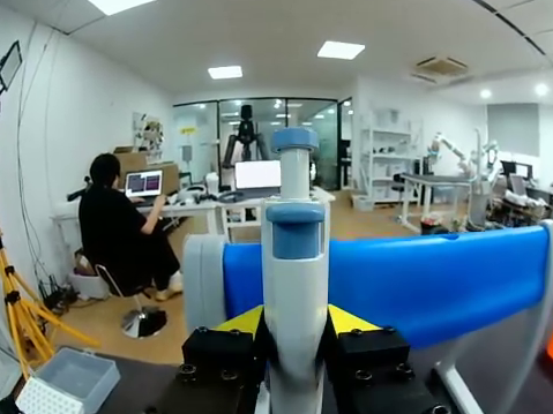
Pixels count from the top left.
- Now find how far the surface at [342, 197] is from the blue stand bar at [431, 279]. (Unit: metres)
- 5.05 meters
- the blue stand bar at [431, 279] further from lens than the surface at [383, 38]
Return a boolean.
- False
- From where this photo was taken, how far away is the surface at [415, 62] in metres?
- 3.00 meters
